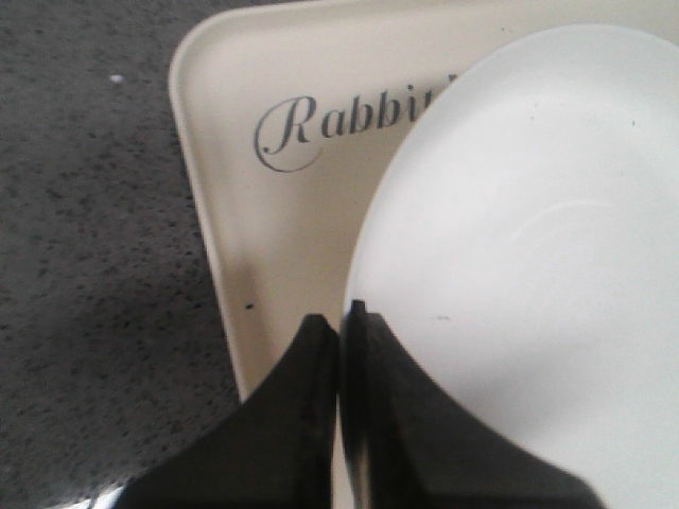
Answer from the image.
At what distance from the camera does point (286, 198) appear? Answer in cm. 21.5 centimetres.
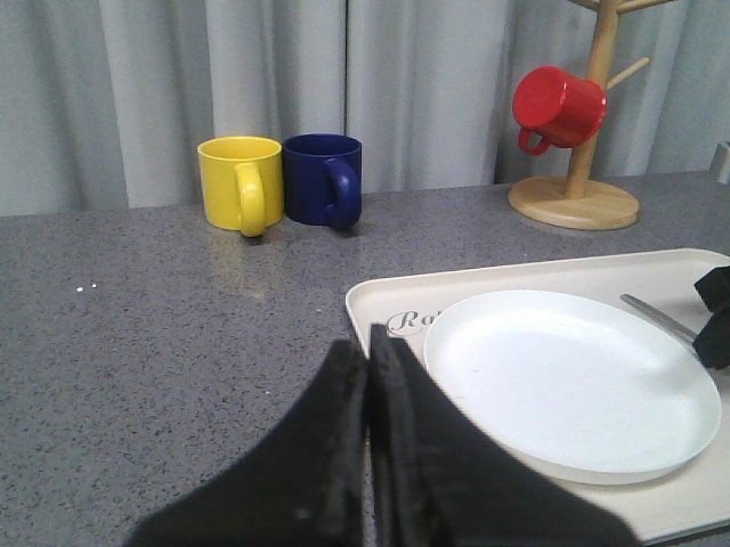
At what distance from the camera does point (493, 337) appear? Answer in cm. 43.1 centimetres.
